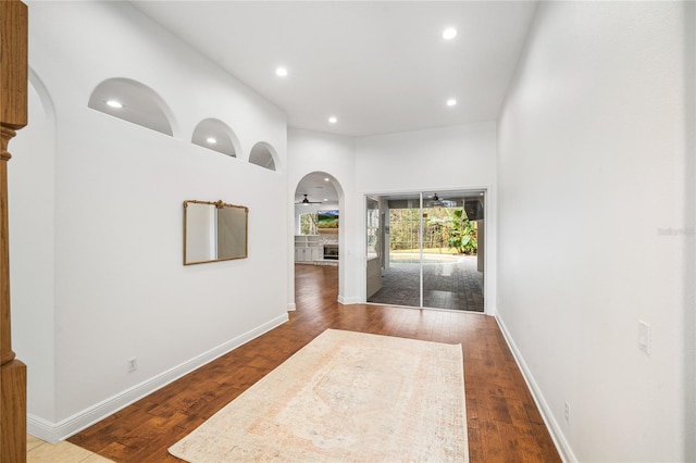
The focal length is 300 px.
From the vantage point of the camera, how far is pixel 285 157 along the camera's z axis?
4.63 meters

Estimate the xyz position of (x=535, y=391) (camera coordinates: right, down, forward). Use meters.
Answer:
(1.56, 1.34, 2.47)

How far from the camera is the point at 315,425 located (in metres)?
2.17

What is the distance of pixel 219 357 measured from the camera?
3342mm

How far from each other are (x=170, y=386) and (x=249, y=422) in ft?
3.44

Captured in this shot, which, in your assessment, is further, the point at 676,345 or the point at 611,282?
the point at 611,282

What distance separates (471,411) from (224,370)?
2.36m

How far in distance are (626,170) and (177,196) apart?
3.22 m

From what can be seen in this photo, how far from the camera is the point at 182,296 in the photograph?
291 centimetres

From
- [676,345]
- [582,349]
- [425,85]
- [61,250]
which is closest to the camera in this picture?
[676,345]

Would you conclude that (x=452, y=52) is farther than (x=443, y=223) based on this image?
No

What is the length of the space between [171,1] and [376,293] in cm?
541

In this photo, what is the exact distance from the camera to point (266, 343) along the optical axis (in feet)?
12.2

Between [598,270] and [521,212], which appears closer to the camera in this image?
[598,270]

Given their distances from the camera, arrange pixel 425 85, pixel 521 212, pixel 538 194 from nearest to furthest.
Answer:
pixel 538 194, pixel 521 212, pixel 425 85

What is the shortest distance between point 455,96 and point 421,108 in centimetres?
54

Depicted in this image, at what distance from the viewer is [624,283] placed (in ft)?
4.04

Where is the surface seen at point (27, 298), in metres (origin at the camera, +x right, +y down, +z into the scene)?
(-2.21, 0.46, 2.04)

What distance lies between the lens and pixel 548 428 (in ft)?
6.95

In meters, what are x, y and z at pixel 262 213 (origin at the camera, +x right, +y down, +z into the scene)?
(-1.18, -0.25, 4.09)

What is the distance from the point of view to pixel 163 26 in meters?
2.75

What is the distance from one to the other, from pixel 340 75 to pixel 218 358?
3.58 meters

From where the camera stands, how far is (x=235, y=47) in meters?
3.04
